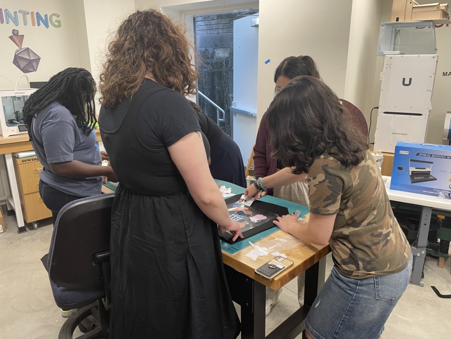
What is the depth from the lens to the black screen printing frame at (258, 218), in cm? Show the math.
Edges: (219, 235), (287, 208)
True size parallel to the image plane: about 32.1 cm
Size in the image = sqrt((287 - 219)^2 + (235 - 208)^2) = 73 px
Focal length: about 340 px
Depth = focal length * true size / size in the image = 340 * 32.1 / 73 = 149.5 cm
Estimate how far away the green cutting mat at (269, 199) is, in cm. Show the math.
Edges: (216, 180), (308, 211)
True size parallel to the image plane: about 38.3 cm
Size in the image = sqrt((308 - 216)^2 + (211 - 180)^2) = 97 px
Depth = focal length * true size / size in the image = 340 * 38.3 / 97 = 134.2 cm
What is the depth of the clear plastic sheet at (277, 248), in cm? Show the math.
Edges: (246, 255), (301, 241)
True size parallel to the image plane: about 20.6 cm
Size in the image = sqrt((301 - 246)^2 + (255 - 241)^2) = 57 px
Depth = focal length * true size / size in the image = 340 * 20.6 / 57 = 122.9 cm
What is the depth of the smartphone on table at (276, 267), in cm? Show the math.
Edges: (260, 276), (287, 258)
True size parallel to the image plane: about 10.3 cm
Size in the image = sqrt((287 - 260)^2 + (276 - 258)^2) = 32 px
Depth = focal length * true size / size in the image = 340 * 10.3 / 32 = 109.4 cm
